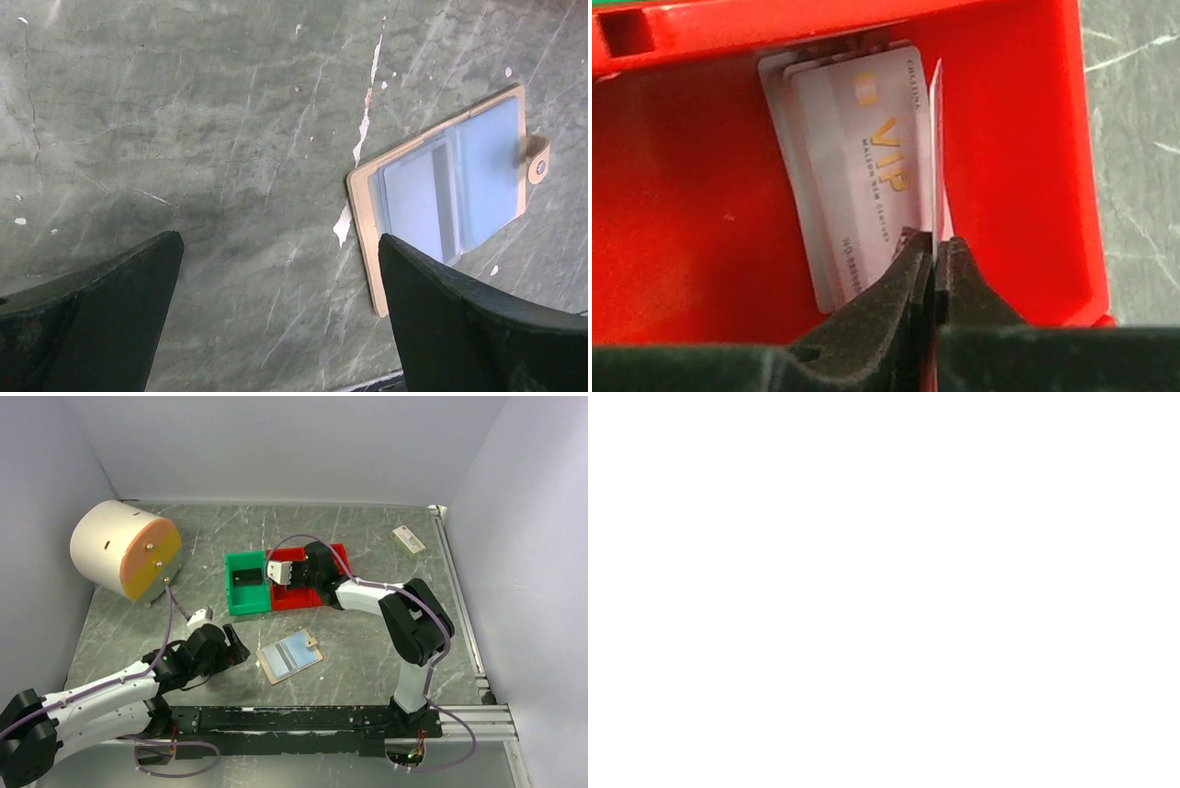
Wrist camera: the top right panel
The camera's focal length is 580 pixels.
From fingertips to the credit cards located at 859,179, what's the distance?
6.1 cm

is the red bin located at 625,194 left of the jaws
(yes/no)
Yes

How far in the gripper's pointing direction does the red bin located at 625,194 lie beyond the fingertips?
1.6 cm

